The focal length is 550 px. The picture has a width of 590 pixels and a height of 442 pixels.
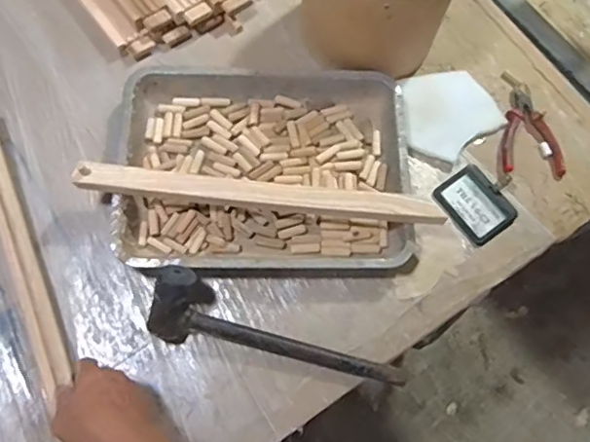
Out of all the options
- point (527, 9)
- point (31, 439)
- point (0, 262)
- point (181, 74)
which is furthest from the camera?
point (527, 9)

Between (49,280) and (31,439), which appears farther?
(49,280)

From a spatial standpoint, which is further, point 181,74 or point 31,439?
point 181,74

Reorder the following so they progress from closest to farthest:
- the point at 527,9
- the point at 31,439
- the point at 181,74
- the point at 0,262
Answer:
the point at 31,439
the point at 0,262
the point at 181,74
the point at 527,9

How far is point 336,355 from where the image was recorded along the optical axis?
0.697m

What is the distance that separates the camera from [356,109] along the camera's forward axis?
82.2 cm

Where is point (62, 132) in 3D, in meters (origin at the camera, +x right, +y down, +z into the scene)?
(-0.333, -0.126, 0.795)

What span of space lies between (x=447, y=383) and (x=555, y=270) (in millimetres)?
442

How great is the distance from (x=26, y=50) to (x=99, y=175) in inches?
11.47

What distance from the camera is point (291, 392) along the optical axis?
27.31 inches

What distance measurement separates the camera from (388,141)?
80.4 centimetres

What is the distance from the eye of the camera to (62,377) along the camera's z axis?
0.680 metres

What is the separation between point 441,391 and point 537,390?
10.37 inches

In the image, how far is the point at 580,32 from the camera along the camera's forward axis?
1375 mm

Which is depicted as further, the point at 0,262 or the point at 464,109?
the point at 464,109

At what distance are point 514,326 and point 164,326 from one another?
1.171 metres

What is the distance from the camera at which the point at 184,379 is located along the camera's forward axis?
27.20 inches

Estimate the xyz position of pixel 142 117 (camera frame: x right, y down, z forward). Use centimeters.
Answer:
(-21.6, -14.7, 78.4)

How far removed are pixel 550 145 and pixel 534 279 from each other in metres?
0.832

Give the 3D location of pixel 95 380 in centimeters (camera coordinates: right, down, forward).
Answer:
(-21.2, 17.0, 59.0)

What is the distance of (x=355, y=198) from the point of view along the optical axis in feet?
2.327

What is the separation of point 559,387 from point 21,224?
1.373 meters

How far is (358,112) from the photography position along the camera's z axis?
82.2 cm
